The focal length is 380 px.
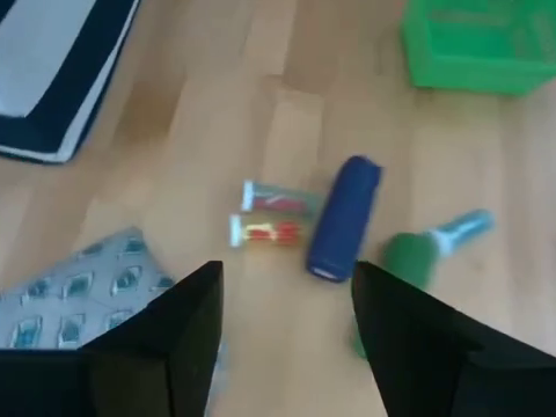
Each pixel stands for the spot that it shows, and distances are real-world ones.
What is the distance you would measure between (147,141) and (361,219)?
199 mm

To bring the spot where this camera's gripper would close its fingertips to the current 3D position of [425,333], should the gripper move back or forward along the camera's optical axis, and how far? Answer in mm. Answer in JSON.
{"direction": "back", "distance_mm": 40}

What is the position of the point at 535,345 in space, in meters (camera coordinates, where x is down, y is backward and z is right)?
(0.119, -0.337, 0.221)

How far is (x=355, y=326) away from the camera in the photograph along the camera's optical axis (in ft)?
1.018

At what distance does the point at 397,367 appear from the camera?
8.0 centimetres

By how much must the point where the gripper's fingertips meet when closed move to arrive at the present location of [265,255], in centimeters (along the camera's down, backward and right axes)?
(1.9, -20.6, -1.3)

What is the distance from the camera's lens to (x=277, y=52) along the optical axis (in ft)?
1.294

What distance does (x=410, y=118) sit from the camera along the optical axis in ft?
1.306

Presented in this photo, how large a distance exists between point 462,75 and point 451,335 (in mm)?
387

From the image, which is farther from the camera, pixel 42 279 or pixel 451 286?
pixel 451 286

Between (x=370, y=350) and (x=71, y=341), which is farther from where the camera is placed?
(x=71, y=341)

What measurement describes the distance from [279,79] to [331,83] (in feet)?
0.180

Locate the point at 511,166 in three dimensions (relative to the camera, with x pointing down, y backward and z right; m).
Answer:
(-0.043, -0.402, 0.239)

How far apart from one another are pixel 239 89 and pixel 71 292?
0.241 metres

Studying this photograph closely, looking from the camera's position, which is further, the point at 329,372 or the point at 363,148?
the point at 363,148

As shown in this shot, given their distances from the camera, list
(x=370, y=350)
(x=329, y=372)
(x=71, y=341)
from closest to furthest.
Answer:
(x=370, y=350)
(x=71, y=341)
(x=329, y=372)

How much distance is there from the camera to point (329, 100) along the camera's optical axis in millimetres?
385

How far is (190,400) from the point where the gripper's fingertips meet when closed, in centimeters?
4.6

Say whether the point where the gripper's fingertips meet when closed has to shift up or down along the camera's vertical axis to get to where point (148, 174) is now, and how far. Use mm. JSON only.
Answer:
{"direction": "up", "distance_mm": 50}

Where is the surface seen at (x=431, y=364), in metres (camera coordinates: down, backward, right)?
(0.028, -0.069, 0.027)

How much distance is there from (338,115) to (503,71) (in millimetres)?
161

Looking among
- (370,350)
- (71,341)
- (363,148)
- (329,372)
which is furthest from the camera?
(363,148)

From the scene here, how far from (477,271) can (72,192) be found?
1.196 ft

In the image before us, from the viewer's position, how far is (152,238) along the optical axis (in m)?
0.303

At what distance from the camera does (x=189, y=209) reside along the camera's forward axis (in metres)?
0.318

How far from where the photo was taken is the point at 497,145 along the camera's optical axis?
40.8 cm

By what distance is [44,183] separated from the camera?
1.002 feet
